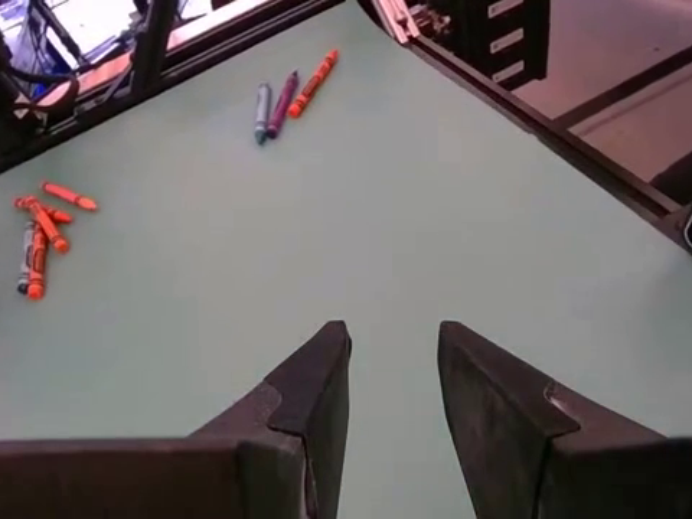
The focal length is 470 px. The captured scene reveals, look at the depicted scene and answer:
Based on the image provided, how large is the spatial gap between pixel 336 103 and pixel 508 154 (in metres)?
0.150

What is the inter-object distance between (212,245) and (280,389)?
24.5 centimetres

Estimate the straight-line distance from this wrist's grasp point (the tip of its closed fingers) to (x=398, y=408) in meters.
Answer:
0.103

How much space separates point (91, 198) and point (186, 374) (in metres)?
0.208

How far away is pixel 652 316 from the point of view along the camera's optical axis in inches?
7.53

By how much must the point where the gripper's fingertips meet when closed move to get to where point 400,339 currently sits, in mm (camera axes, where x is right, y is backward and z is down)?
(15, -114, 18)

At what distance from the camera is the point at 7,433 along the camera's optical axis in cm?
25.4

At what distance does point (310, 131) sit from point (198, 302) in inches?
6.14

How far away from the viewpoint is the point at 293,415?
6.4 cm

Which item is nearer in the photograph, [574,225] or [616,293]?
[616,293]

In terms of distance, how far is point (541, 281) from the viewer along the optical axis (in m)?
0.220

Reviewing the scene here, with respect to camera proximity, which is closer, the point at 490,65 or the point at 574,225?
the point at 574,225

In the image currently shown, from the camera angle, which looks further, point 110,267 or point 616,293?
point 110,267

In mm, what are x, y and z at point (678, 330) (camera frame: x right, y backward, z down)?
(133, -184, 29)

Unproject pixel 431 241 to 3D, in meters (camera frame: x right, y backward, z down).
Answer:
(0.047, -0.257, -0.010)

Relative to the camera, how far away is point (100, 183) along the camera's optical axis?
0.386 m

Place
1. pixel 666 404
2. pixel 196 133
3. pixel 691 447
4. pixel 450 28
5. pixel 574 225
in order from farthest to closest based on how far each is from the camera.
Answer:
pixel 450 28 → pixel 196 133 → pixel 574 225 → pixel 666 404 → pixel 691 447

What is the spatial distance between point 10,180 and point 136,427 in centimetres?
32.1

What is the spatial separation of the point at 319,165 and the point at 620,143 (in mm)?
1490

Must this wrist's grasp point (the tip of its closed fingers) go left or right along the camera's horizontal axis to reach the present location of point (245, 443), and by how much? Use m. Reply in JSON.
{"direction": "left", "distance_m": 0.019}

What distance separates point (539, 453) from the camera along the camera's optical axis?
60 millimetres

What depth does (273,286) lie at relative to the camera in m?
0.268

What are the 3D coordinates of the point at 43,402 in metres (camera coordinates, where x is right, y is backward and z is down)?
(-0.170, -0.261, 0.081)

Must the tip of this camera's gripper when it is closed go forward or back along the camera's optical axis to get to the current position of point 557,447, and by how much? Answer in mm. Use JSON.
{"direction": "back", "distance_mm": 53}

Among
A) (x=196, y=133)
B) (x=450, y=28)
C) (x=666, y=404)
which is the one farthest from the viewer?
(x=450, y=28)

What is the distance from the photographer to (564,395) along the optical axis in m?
0.069

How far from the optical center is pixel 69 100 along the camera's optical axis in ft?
1.488
